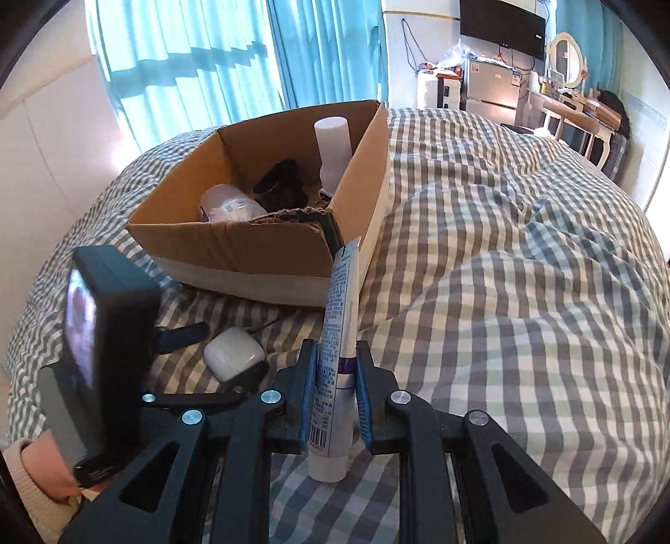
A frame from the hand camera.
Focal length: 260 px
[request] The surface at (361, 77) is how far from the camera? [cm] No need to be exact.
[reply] roughly 166 cm
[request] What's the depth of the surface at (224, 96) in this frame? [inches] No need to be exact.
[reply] roughly 46 in
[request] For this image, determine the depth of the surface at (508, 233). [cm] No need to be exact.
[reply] roughly 22 cm
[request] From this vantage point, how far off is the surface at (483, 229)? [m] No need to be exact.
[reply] roughly 0.22 m
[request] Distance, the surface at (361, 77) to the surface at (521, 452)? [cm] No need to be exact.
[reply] roughly 240 cm
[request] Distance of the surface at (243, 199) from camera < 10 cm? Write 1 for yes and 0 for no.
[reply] 0
